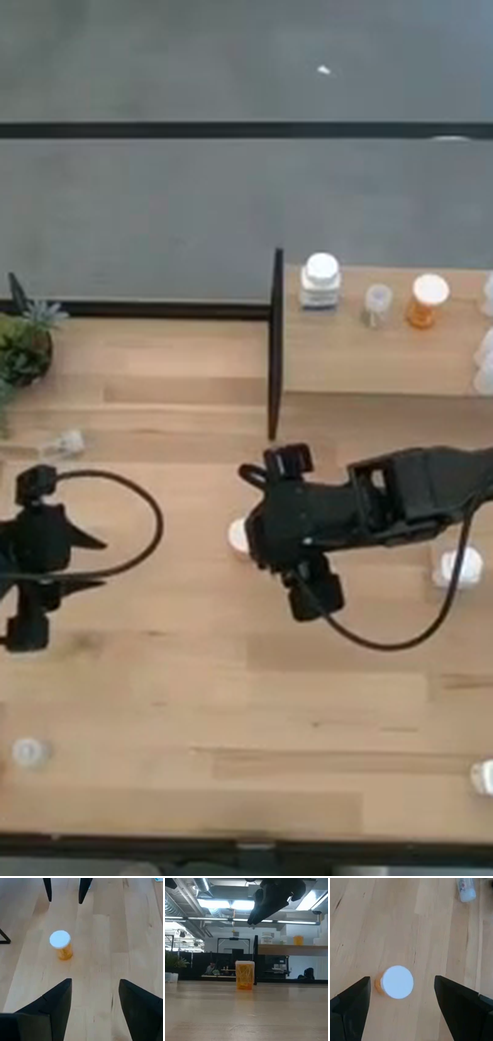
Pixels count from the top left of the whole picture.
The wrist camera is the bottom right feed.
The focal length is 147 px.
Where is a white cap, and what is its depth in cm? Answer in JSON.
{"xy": [397, 982], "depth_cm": 20.0}
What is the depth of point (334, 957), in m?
0.24
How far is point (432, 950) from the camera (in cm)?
30.6
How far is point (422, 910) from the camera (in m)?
0.32
